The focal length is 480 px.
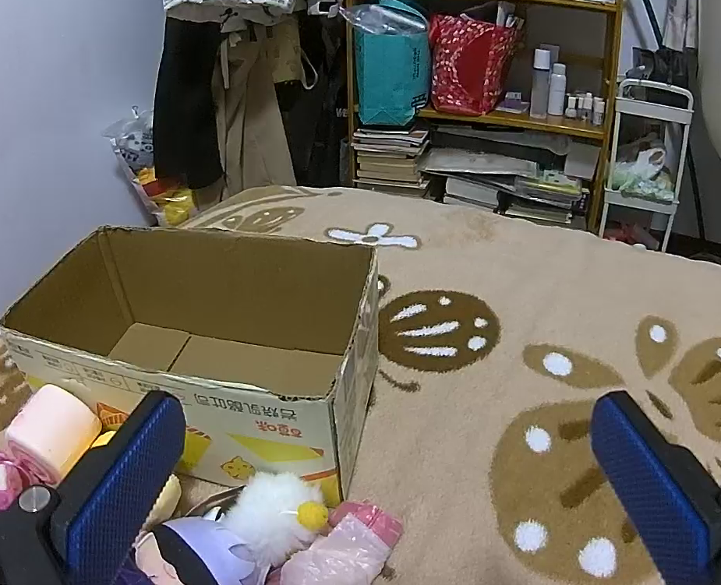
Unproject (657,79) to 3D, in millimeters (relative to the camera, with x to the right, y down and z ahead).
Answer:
(671, -475, 859)

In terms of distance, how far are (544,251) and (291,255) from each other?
334 mm

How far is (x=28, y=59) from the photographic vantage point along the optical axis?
34.85 inches

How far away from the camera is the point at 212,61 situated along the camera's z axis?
1.06 metres

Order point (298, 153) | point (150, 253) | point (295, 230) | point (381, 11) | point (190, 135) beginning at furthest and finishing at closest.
point (298, 153), point (190, 135), point (381, 11), point (295, 230), point (150, 253)

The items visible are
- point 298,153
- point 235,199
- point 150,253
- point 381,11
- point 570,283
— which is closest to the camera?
point 150,253

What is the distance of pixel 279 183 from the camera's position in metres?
1.29

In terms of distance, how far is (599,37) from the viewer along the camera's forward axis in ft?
3.54

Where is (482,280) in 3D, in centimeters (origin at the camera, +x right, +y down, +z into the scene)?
(12.7, -1.2, 49.1)

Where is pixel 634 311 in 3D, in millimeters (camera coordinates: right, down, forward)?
(277, 24, 433)

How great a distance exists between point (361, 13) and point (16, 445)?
113.6 centimetres

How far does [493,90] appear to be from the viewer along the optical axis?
43.29 inches

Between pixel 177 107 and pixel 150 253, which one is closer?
pixel 150 253

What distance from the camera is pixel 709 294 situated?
0.45 m

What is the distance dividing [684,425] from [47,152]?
1.38 meters

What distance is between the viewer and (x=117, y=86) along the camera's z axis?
1.15 m

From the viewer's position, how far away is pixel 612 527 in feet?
0.82

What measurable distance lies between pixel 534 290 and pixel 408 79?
82.8 centimetres

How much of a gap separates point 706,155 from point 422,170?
859 mm

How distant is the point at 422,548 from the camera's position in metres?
0.26

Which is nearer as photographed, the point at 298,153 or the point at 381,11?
the point at 381,11

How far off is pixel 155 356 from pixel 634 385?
0.41 meters

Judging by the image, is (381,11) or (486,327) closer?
(486,327)
